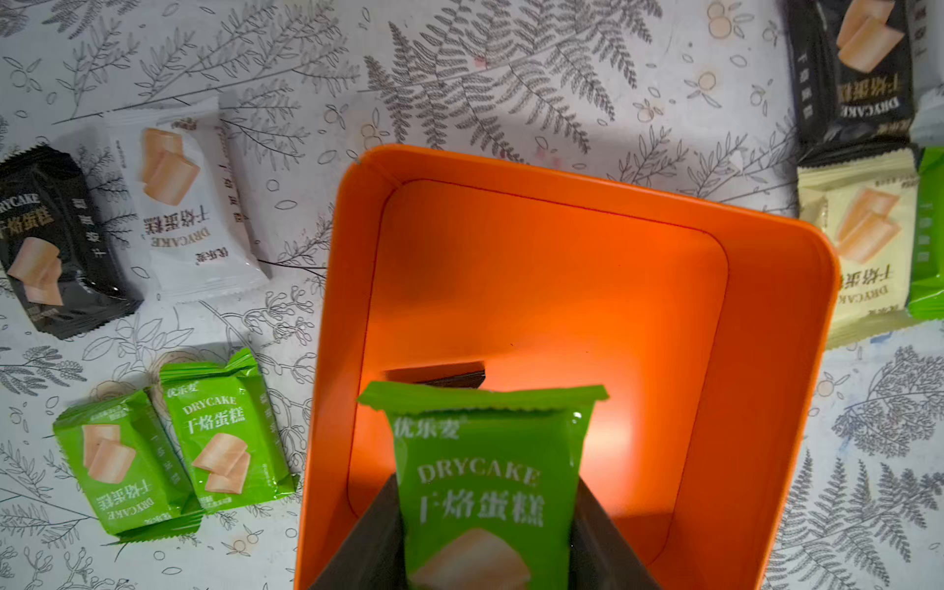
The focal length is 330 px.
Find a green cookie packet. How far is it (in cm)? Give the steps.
Position in the image: (113, 439)
Opposite edges: (94, 402), (160, 538)
Size in the image = √((160 - 94)² + (538 - 402)²) = 151 px
Actual size ≈ 7.7 cm
Depth = focal length × actual size / size in the image = 330 × 7.7 / 151 = 16.8 cm
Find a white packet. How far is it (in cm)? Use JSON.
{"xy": [168, 144], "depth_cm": 15.5}
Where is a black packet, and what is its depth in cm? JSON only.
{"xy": [83, 281], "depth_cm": 16.3}
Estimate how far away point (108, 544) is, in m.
0.194
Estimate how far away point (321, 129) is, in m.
0.170
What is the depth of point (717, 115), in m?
0.168
